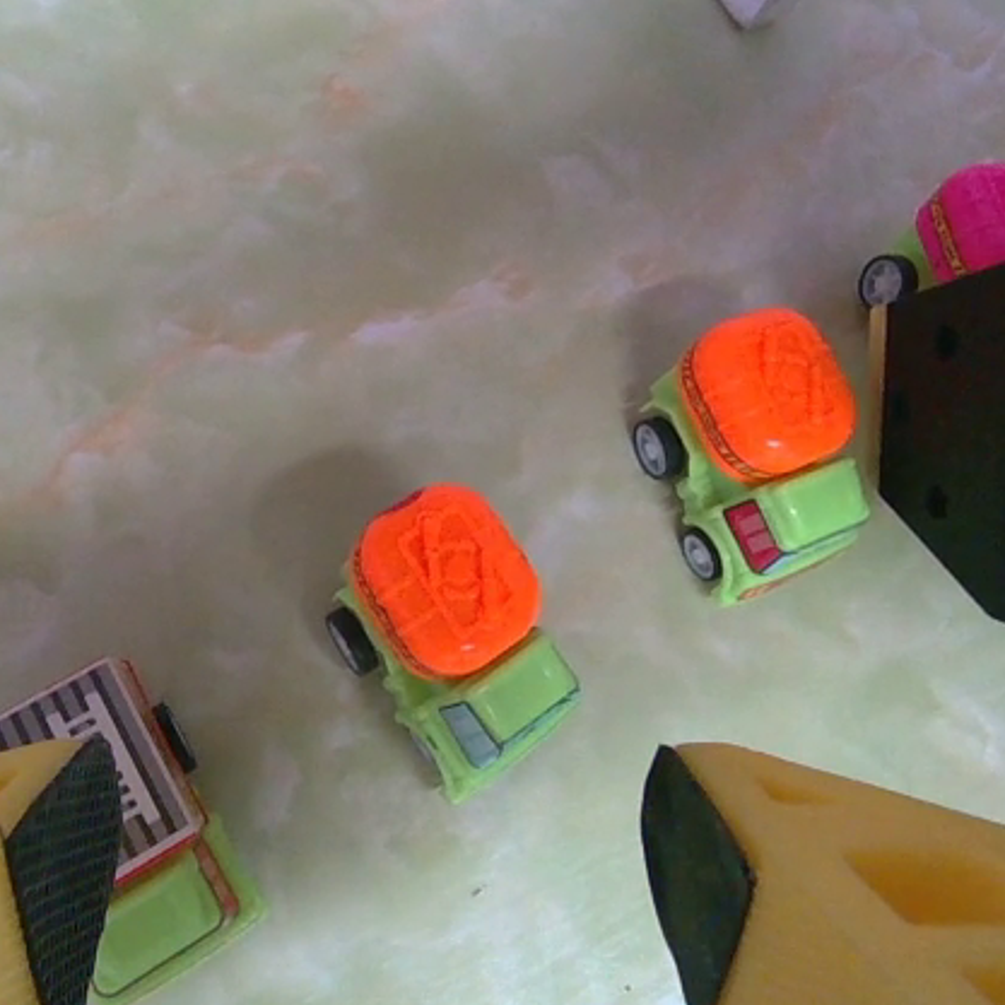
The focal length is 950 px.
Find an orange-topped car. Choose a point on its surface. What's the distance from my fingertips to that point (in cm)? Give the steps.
Where the fingertips would meet: at (384, 729), depth ≈ 9.5 cm
Orange-topped car: at (435, 608), depth ≈ 14.7 cm
Ahead = object depth - fingertip depth = 14.7 - 9.5 = 5.2 cm
Right of the fingertips ≈ 0.8 cm
Down from the fingertips ≈ -0.2 cm
Total distance = √(ahead² + right² + down²) = √(5.2² + 0.8² + (-0.2)²) = 5.3 cm
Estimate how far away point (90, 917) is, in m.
0.09
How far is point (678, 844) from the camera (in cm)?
8.6
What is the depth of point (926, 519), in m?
0.17
